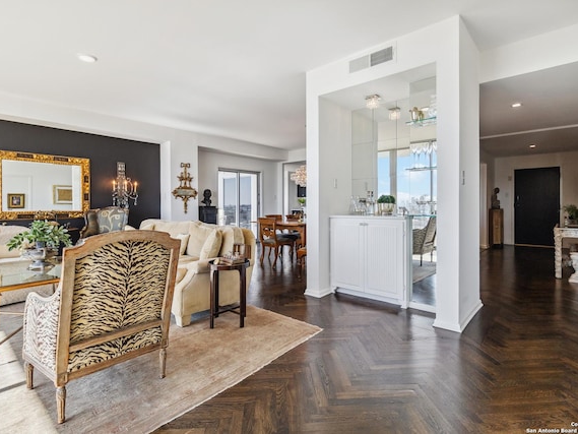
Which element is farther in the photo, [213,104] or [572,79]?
[213,104]

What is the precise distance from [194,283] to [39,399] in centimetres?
135

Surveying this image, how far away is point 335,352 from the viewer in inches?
96.3

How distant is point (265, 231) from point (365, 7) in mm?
3961

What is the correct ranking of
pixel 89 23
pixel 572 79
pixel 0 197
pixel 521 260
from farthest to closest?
pixel 521 260 > pixel 0 197 > pixel 572 79 > pixel 89 23

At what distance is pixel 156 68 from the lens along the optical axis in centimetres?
379

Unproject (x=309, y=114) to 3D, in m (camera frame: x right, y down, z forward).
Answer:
(0.25, -1.26, 3.99)

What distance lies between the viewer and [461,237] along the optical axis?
9.53 ft

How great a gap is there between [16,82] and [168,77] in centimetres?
198

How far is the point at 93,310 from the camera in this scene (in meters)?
1.72

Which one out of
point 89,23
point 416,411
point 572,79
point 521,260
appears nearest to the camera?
point 416,411

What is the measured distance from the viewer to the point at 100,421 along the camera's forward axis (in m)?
1.68

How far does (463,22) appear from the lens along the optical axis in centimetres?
287

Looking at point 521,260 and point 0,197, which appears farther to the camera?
point 521,260

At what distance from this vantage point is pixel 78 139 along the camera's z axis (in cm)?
571

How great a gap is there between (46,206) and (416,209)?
573 centimetres

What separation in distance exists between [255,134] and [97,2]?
4.92 metres

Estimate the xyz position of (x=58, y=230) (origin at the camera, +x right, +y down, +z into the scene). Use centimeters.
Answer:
(-215, 12, 302)

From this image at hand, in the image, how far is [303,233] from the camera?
5.28m

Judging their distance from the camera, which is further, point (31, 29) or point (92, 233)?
point (92, 233)

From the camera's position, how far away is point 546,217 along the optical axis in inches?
323

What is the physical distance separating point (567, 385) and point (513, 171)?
8298 mm

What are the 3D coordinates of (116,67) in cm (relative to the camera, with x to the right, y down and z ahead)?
(-200, -173, 375)
